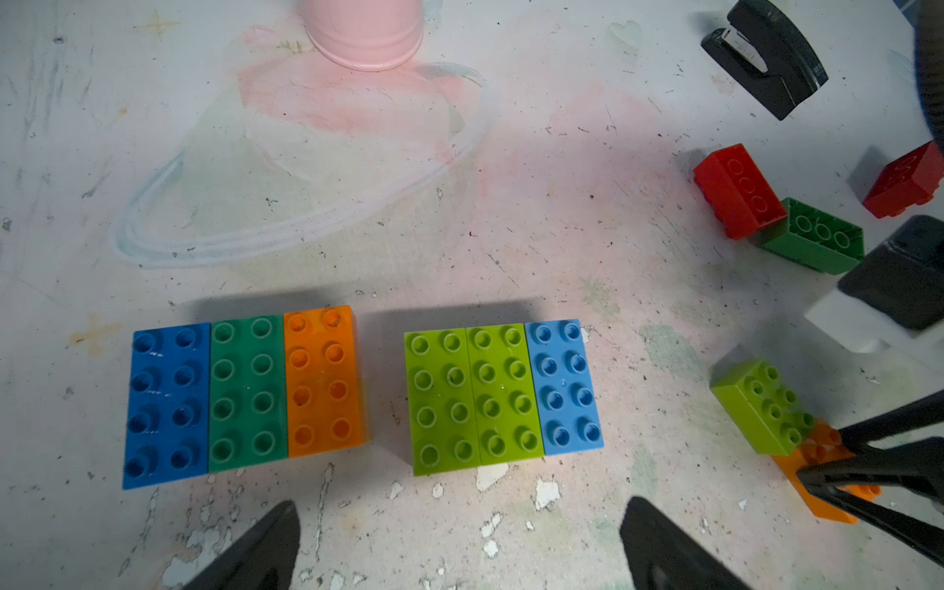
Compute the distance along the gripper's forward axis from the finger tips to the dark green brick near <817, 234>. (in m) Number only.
0.182
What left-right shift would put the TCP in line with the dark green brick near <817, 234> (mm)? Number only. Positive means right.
265
